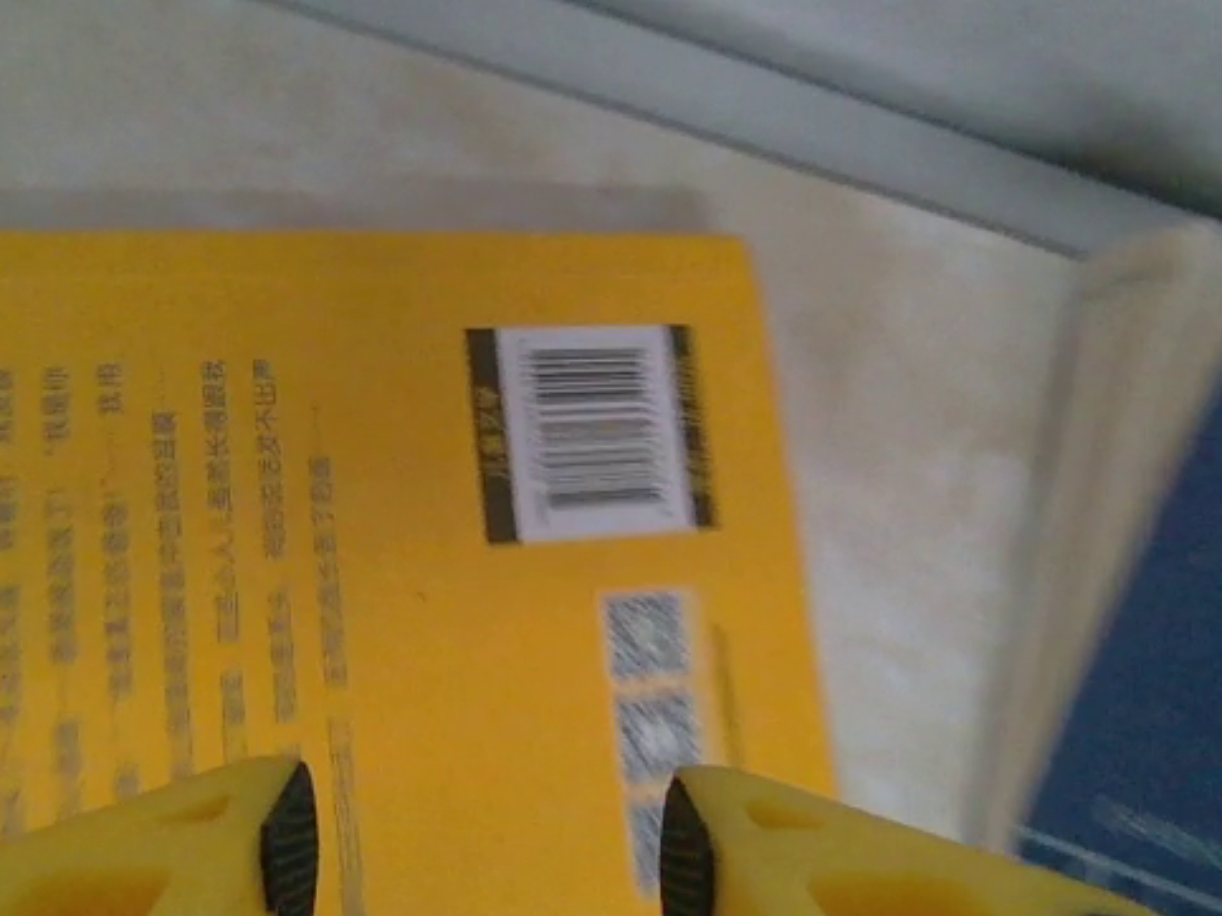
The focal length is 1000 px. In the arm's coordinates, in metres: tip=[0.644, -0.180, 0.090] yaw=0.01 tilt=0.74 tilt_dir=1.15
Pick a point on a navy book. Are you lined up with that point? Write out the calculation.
Navy book: pixel (1182, 694)
Going straight down, the gripper lands at: (368, 747)
Error right in the image ≈ 0.155 m
Error up in the image ≈ 0.005 m
Image right, in the arm's axes = (cos(yaw), sin(yaw)) = (cos(0.01), sin(0.01)) = (1.000, 0.010)
Image up, in the arm's axes = (-sin(yaw), cos(yaw)) = (-0.010, 1.000)
Move = error right × image right + error up × image up = 0.155 × (1.000, 0.010) + 0.005 × (-0.010, 1.000) = (0.155, 0.007) m
Goal = tip + move = (0.644, -0.180) + (0.155, 0.007) = (0.799, -0.173) m
Distance to move = √(0.155² + 0.007²) = 0.155 m
Lined up (within 0.02 m)? 0.155 ≥ 0.02, so no
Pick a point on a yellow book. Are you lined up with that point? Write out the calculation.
Yellow book: pixel (320, 593)
Going straight down, the gripper lands at: (368, 747)
Error right in the image ≈ -0.008 m
Error up in the image ≈ 0.023 m
Image right, in the arm's axes = (cos(yaw), sin(yaw)) = (cos(0.01), sin(0.01)) = (1.000, 0.010)
Image up, in the arm's axes = (-sin(yaw), cos(yaw)) = (-0.010, 1.000)
Move = error right × image right + error up × image up = -0.008 × (1.000, 0.010) + 0.023 × (-0.010, 1.000) = (-0.008, 0.023) m
Goal = tip + move = (0.644, -0.180) + (-0.008, 0.023) = (0.636, -0.157) m
Distance to move = √((-0.008)² + 0.023²) = 0.024 m
Lined up (within 0.02 m)? 0.024 ≥ 0.02, so no
